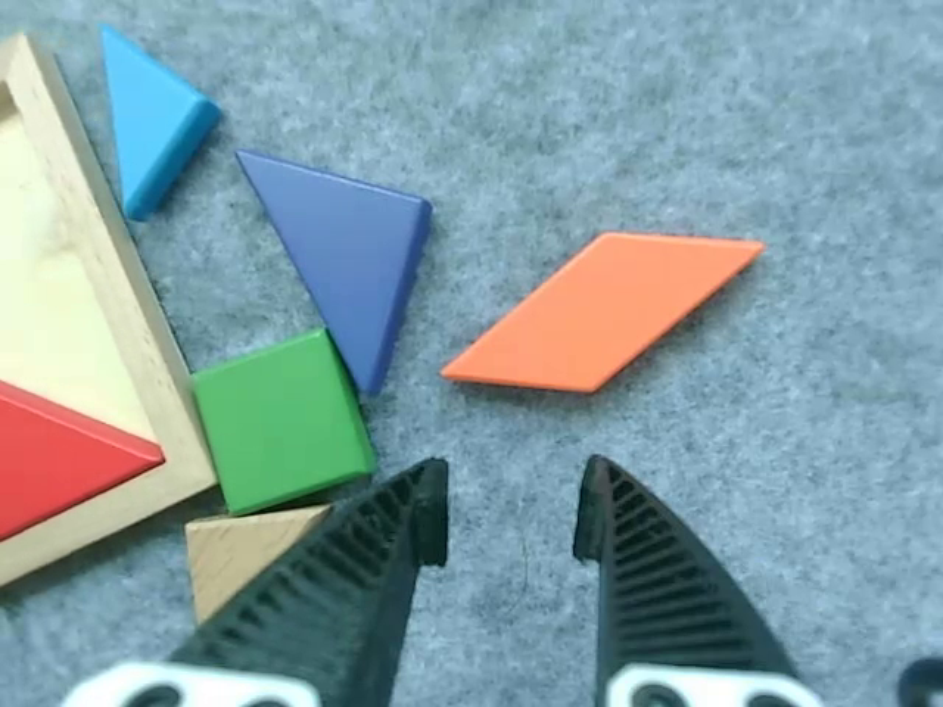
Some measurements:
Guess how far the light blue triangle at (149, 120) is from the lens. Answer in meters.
0.163
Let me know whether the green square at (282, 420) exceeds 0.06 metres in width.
no
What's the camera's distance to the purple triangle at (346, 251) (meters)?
0.158
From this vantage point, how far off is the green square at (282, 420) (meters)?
0.158
